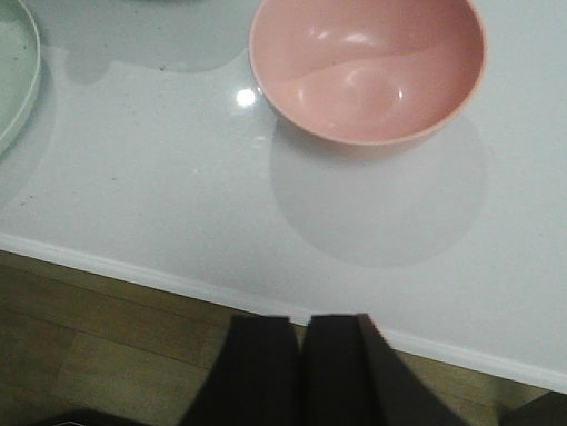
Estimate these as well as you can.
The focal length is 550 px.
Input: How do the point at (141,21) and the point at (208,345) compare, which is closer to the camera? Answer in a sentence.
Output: The closer one is the point at (141,21).
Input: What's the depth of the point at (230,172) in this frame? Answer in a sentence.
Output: It's about 13.8 inches away.
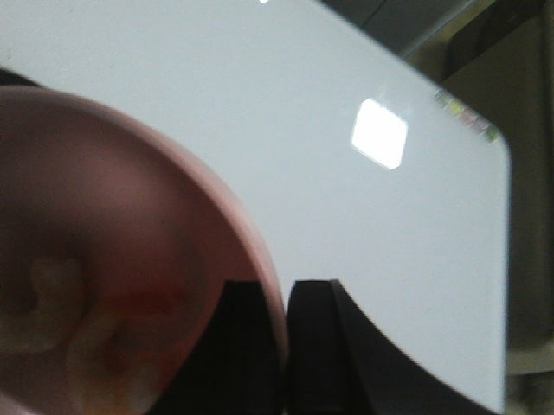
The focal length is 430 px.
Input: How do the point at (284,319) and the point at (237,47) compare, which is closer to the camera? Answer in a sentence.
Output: The closer one is the point at (284,319).
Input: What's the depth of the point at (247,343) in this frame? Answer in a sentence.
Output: It's about 3.4 inches away.
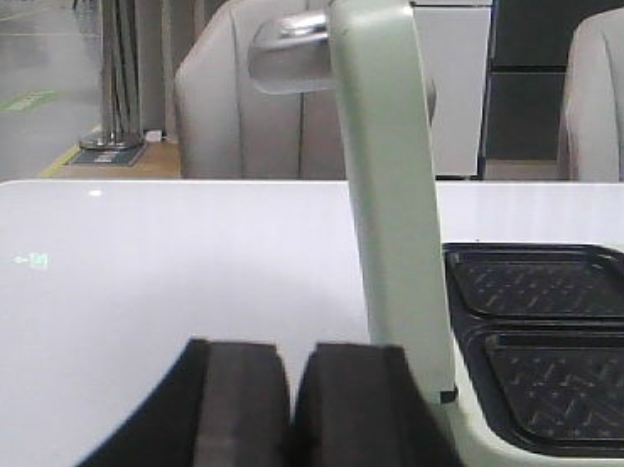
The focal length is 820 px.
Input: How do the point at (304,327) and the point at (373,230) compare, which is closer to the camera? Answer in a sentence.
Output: The closer one is the point at (373,230).
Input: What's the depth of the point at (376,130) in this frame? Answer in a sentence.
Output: It's about 12.1 inches away.
